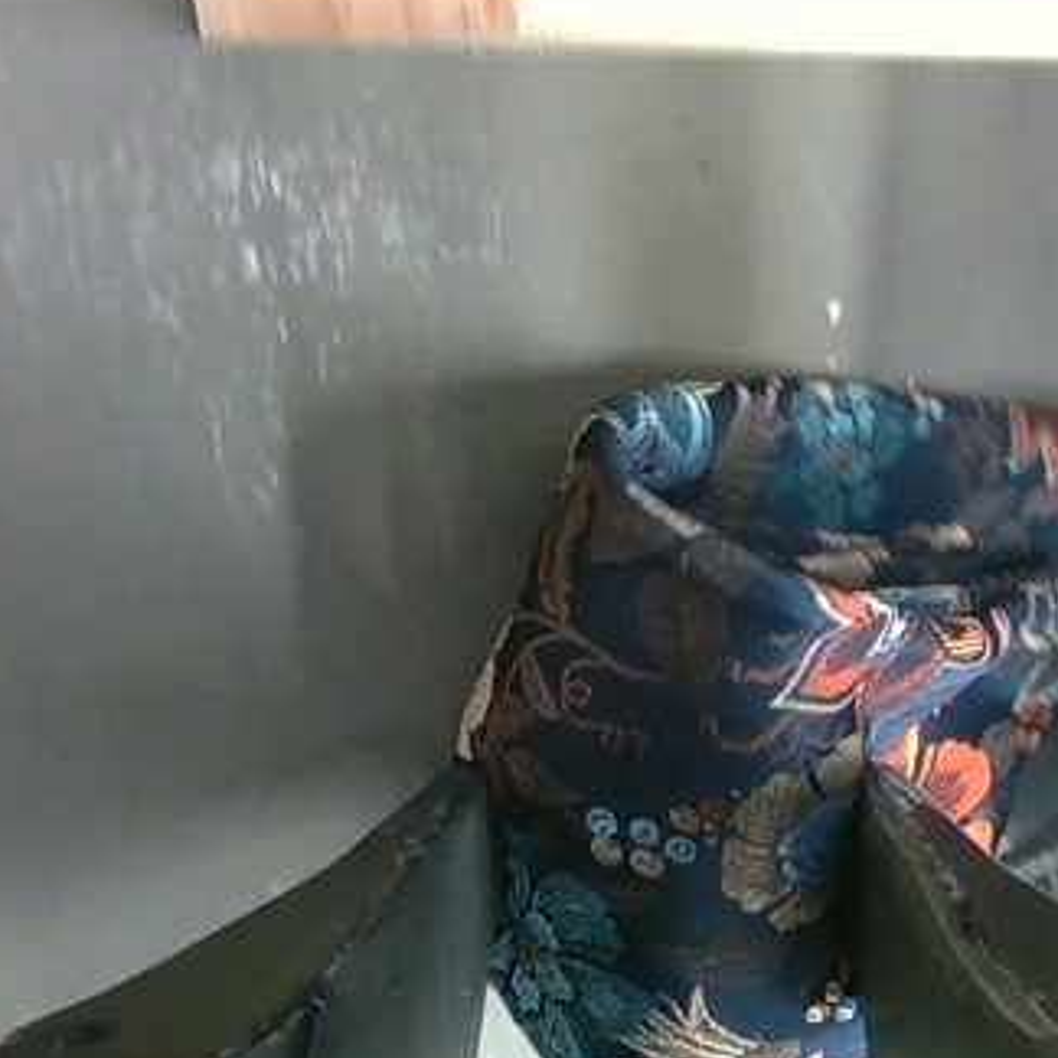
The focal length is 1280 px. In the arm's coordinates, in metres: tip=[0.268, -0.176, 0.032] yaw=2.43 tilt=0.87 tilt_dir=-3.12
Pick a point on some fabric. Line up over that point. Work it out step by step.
Fabric: pixel (798, 582)
Going straight down, the gripper lands at: (668, 796)
Gap right in the picture ≈ 0.004 m
Gap up in the picture ≈ 0.029 m
Picture right, in the arm's axes = (cos(yaw), sin(yaw)) = (cos(2.43), sin(2.43)) = (-0.757, 0.653)
Picture up, in the arm's axes = (-sin(yaw), cos(yaw)) = (-0.653, -0.757)
Move = gap right × picture right + gap up × picture up = 0.004 × (-0.757, 0.653) + 0.029 × (-0.653, -0.757) = (-0.022, -0.019) m
Target = tip + move = (0.268, -0.176) + (-0.022, -0.019) = (0.246, -0.195) m
Length of the move = √((-0.022)² + (-0.019)²) = 0.029 m
Lined up already (within 0.02 m)? 0.029 ≥ 0.02, so no
